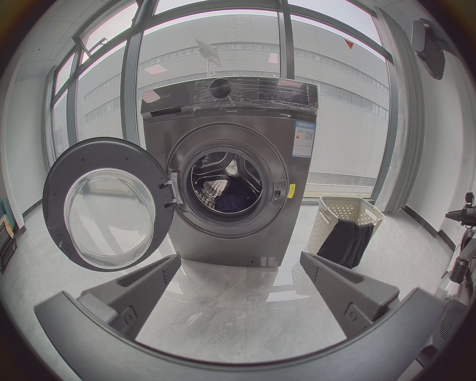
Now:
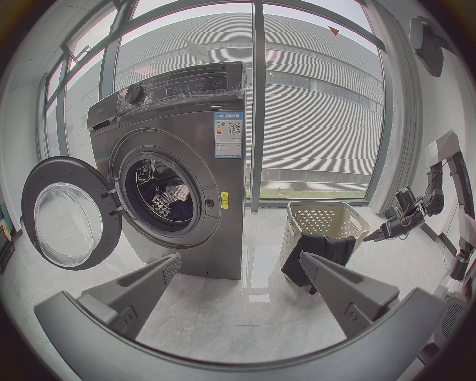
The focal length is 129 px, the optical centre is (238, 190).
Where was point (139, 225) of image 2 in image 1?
[189, 217]
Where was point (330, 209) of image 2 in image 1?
[349, 203]
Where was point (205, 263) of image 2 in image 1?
[254, 252]
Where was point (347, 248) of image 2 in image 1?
[368, 232]
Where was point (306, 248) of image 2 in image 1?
[341, 232]
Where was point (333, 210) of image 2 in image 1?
[352, 205]
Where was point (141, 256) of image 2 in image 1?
[181, 250]
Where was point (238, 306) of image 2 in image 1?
[281, 290]
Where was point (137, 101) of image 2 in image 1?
[225, 95]
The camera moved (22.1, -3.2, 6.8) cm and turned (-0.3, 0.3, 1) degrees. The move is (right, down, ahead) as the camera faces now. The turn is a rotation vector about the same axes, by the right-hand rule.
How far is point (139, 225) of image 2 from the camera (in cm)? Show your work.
Same point in image 1: (189, 217)
Lens distortion: too large to triangulate
Depth by eye ≈ 45.7 cm
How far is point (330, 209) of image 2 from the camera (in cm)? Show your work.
Same point in image 1: (349, 203)
Lens distortion: too large to triangulate
Depth by eye ≈ 61.2 cm
